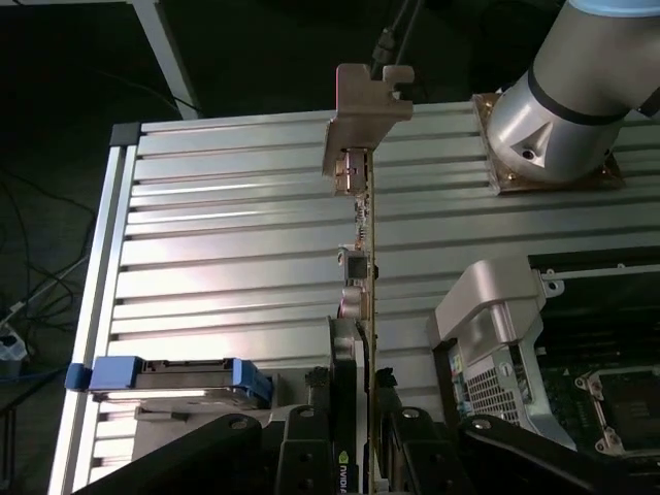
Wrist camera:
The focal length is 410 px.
1. How far is the spot at [155, 96] from where the picture was taken (centimeters)?
173.0 cm
2. If I'm looking through this camera, how far away is the spot at [433, 197] (centimeters)?
50.2 cm
3. please estimate depth for the spot at [452, 109]
Give it in centimeters.
56.2 cm
4. Camera distance of the spot at [183, 227] (centimeters)?
49.4 cm
5. Which is nearer to the camera, would you say: the spot at [433, 358] or the spot at [586, 211]?
The spot at [433, 358]
